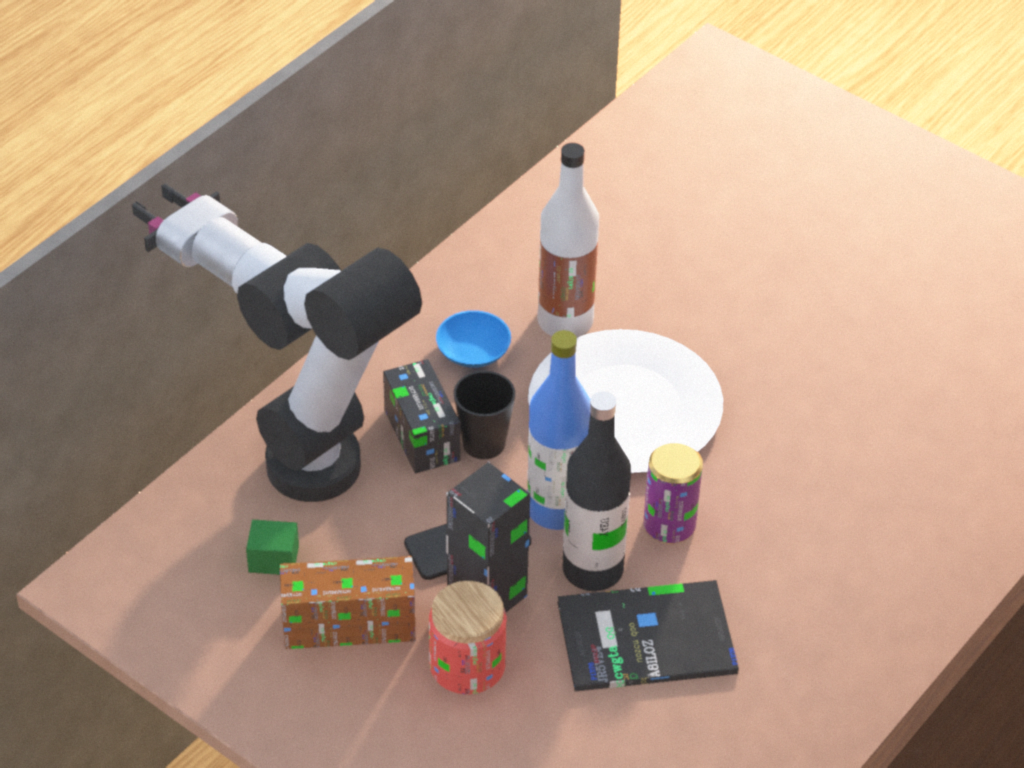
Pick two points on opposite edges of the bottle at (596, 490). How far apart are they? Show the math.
Actual size ≈ 7.4 cm
Edges: (566, 488), (629, 493)
Size in pixels = √((629 - 566)² + (493 - 488)²) = 63 px
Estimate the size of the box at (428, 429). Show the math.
Actual size ≈ 13.9 cm
Edges: (398, 367), (445, 464)
Size in pixels = √((445 - 398)² + (464 - 367)²) = 108 px
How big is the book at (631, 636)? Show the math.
Actual size ≈ 19.7 cm
Edges: (565, 644), (727, 626)
Size in pixels = √((727 - 565)² + (644 - 626)²) = 163 px
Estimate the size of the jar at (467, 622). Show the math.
Actual size ≈ 13.3 cm
Edges: (467, 581), (467, 693)
Size in pixels = 693 - 581 = 112 px
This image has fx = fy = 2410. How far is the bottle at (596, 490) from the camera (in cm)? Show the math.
Depth = focal length × actual size / size in pixels = 2410 × 7.4 / 63 = 283.1 cm
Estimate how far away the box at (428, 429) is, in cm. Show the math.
Depth = focal length × actual size / size in pixels = 2410 × 13.9 / 108 = 310.2 cm
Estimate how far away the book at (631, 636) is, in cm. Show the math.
Depth = focal length × actual size / size in pixels = 2410 × 19.7 / 163 = 291.3 cm
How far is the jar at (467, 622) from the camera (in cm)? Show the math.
Depth = focal length × actual size / size in pixels = 2410 × 13.3 / 112 = 286.2 cm
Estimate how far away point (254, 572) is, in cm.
294.2
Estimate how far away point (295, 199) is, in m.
3.32
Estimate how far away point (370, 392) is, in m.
3.15
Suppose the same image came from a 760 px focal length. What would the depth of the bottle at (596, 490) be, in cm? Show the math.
Depth = focal length × actual size / size in pixels = 760 × 7.4 / 63 = 89.3 cm
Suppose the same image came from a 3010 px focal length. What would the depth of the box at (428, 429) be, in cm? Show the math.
Depth = focal length × actual size / size in pixels = 3010 × 13.9 / 108 = 387.4 cm
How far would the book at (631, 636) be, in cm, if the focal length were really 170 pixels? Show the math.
Depth = focal length × actual size / size in pixels = 170 × 19.7 / 163 = 20.5 cm
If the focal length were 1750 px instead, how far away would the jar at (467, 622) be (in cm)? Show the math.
Depth = focal length × actual size / size in pixels = 1750 × 13.3 / 112 = 207.8 cm
